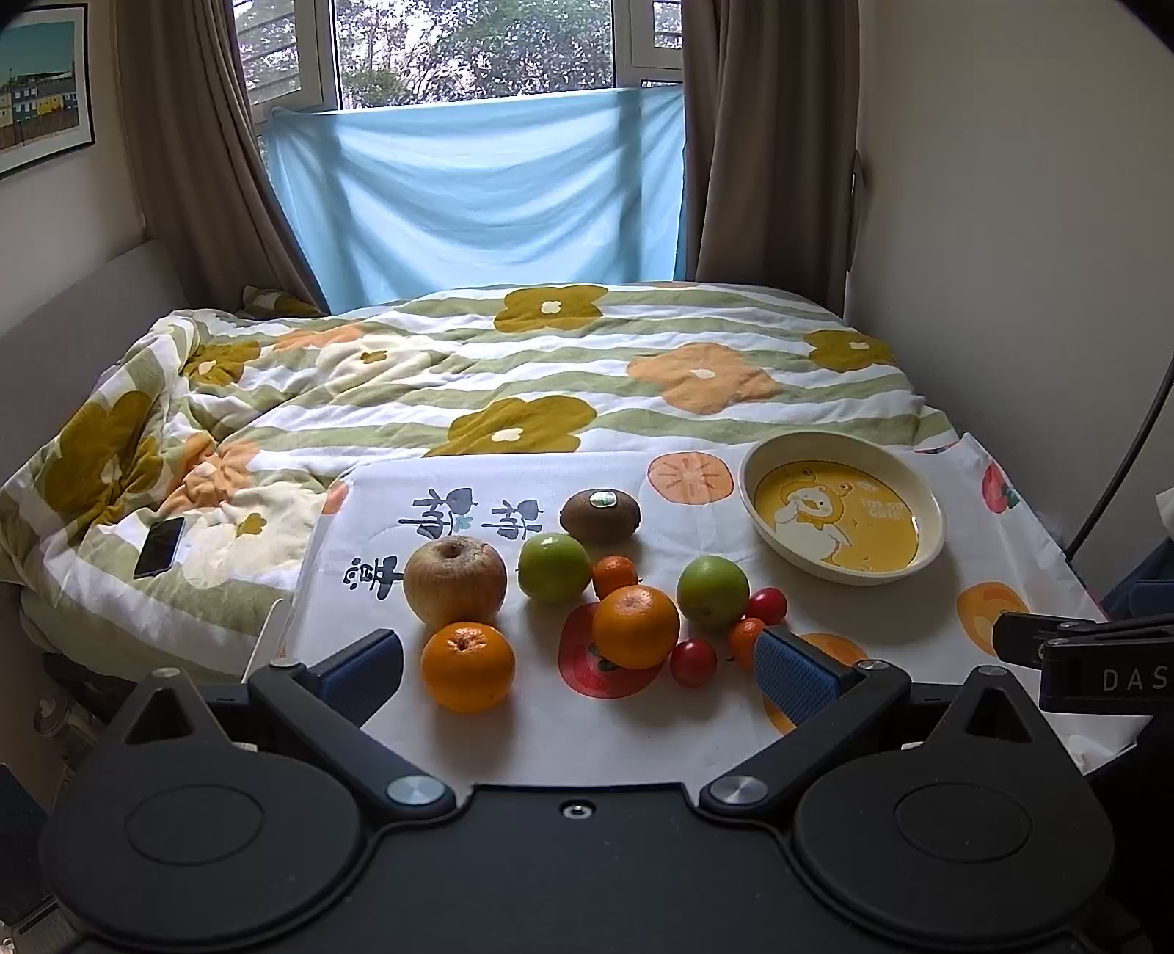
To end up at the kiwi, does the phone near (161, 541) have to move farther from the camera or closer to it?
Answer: closer
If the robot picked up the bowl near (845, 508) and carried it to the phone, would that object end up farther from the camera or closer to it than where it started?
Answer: farther
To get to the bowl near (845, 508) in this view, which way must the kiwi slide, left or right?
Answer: right
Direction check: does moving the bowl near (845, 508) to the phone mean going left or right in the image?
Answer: left
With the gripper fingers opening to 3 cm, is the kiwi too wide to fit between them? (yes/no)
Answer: Yes.
